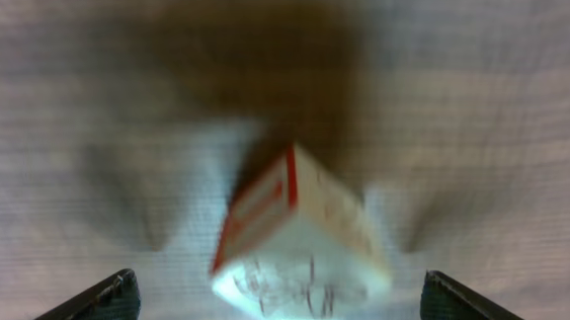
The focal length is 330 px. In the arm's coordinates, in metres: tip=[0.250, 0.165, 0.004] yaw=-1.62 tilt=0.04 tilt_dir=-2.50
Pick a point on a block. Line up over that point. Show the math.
Block: at (300, 271)
Spot straight below the gripper: (278, 288)
Offset right in the picture ≈ 0.004 m
Offset up in the picture ≈ 0.023 m
Picture right, in the arm's axes = (cos(yaw), sin(yaw)) = (cos(-1.62), sin(-1.62)) = (-0.049, -0.999)
Picture up, in the arm's axes = (-sin(yaw), cos(yaw)) = (0.999, -0.049)
Move = offset right · picture right + offset up · picture up = 0.004 · (-0.049, -0.999) + 0.023 · (0.999, -0.049) = (0.023, -0.005) m
New position = tip + move = (0.250, 0.165) + (0.023, -0.005) = (0.273, 0.160) m
Distance to move = √(0.023² + (-0.005)²) = 0.024 m
Already lined up (within 0.02 m)? 0.024 ≥ 0.02, so no
